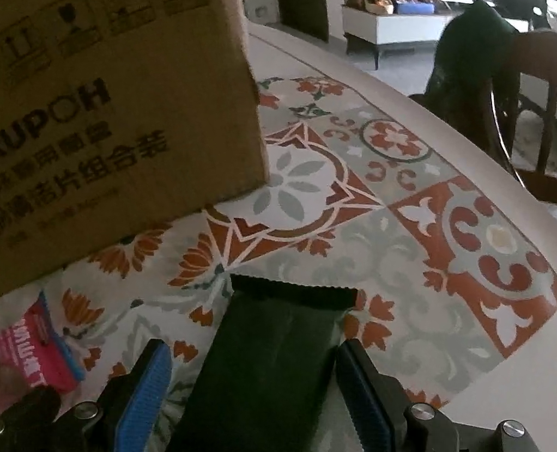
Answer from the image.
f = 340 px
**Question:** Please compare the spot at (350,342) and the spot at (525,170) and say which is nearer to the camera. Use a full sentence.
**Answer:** Comparing how far the spot at (350,342) and the spot at (525,170) are from the camera, the nearer is the spot at (350,342).

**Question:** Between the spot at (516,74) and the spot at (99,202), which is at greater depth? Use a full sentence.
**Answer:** Of the spot at (516,74) and the spot at (99,202), the camera is farther from the spot at (516,74).

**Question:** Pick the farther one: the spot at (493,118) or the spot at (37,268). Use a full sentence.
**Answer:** Seen from the camera, of the spot at (493,118) and the spot at (37,268) the further one is the spot at (493,118).

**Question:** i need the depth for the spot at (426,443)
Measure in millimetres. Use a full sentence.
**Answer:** In this image, the depth of the spot at (426,443) is roughly 59 mm.

